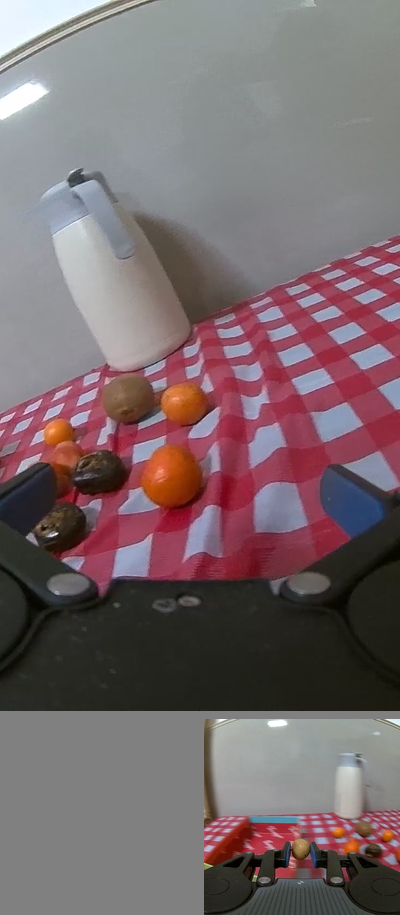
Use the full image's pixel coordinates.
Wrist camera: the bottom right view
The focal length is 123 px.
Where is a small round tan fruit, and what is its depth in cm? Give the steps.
Location: (300, 849)
Edge pixels: (300, 838), (300, 860)
Apparent size = 860 - 838 = 22 px
Physical size ~ 2.4 cm
Distance = focal length * physical size / apparent size = 123 * 2.4 / 22 = 13.4 cm
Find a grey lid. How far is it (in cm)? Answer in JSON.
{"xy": [348, 761], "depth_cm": 39.5}
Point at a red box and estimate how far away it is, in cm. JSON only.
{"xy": [269, 833], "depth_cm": 37.1}
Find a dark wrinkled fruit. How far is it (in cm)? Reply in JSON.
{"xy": [373, 850], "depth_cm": 23.1}
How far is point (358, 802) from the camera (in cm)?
43.4
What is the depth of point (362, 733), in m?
0.454
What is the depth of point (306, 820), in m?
0.475
